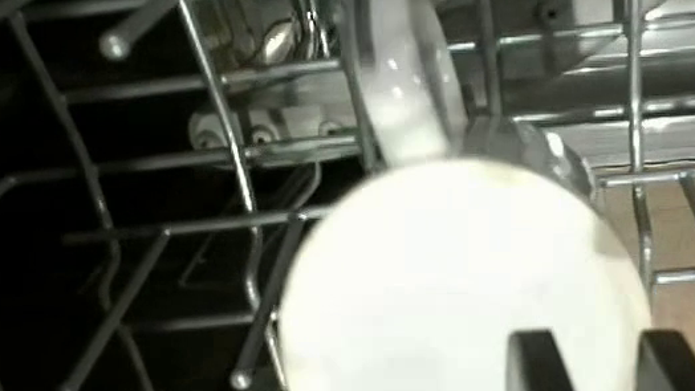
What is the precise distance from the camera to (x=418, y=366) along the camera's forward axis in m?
0.19

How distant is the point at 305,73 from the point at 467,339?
12.6cm

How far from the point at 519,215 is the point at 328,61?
119 mm

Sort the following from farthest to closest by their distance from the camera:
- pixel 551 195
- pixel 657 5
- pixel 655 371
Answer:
pixel 657 5, pixel 551 195, pixel 655 371

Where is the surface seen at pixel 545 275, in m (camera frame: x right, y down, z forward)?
(0.039, 0.015, 0.186)

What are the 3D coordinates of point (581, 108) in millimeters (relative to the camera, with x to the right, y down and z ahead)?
(74, -28, 307)

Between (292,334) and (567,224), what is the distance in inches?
2.32

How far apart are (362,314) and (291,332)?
15 millimetres

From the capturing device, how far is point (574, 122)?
30.6 centimetres

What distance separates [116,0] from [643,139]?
16.6 cm

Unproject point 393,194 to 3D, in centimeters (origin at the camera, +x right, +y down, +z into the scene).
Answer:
(0.9, 0.0, 18.8)

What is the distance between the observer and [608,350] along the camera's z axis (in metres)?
0.18

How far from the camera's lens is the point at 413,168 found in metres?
0.19

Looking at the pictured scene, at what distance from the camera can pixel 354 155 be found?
1.082 ft

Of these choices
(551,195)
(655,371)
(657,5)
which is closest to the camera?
(655,371)

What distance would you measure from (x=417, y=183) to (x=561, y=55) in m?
0.13

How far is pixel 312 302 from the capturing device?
0.19m

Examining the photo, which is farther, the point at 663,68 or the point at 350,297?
the point at 663,68

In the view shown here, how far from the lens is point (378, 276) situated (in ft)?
0.63

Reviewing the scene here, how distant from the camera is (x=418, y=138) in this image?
20.3 cm

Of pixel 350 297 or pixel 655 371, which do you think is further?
pixel 350 297

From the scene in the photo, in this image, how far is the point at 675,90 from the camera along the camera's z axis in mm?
306
